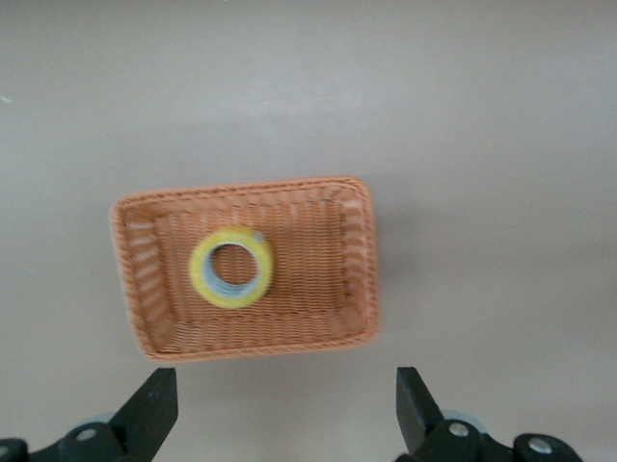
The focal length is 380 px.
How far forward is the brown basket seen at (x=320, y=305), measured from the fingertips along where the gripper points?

39.8 centimetres

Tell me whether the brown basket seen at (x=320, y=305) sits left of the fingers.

nope

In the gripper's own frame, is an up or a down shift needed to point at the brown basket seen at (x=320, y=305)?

down

